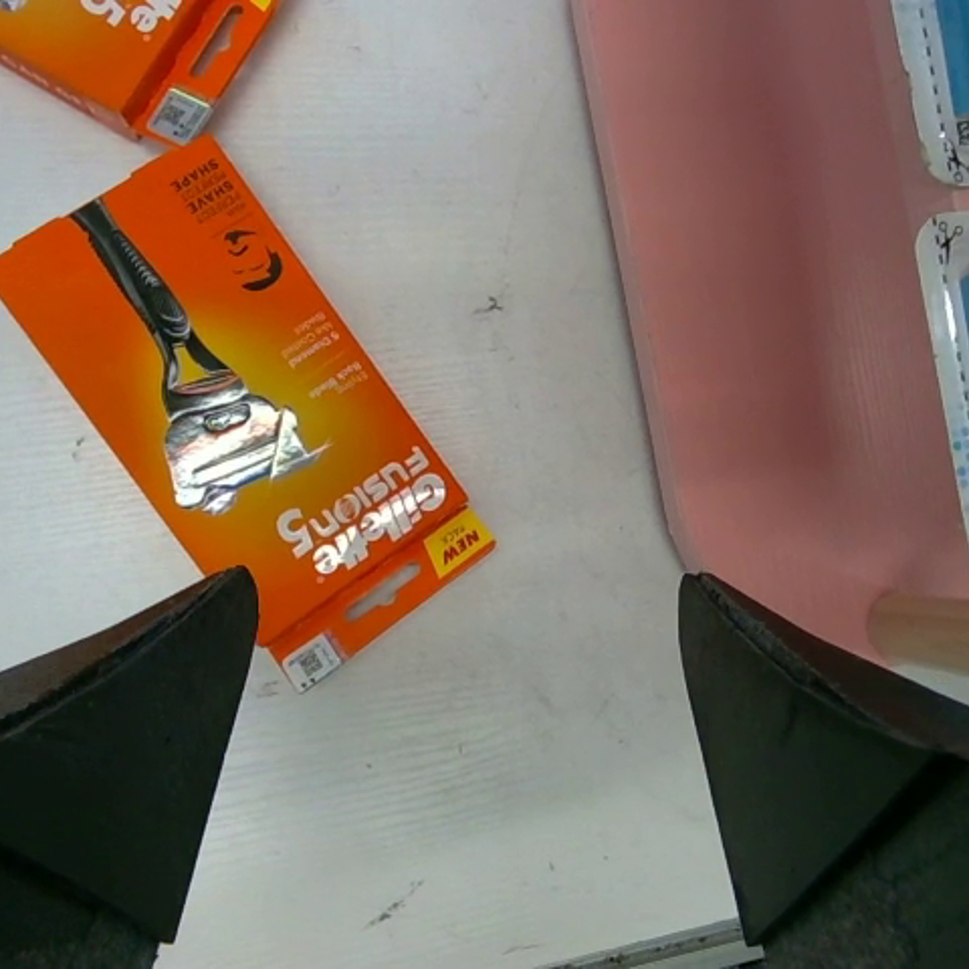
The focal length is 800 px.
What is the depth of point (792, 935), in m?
0.09
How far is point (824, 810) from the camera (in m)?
0.08
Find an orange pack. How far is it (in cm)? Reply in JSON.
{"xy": [166, 301], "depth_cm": 29.9}
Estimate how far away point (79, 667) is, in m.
0.10
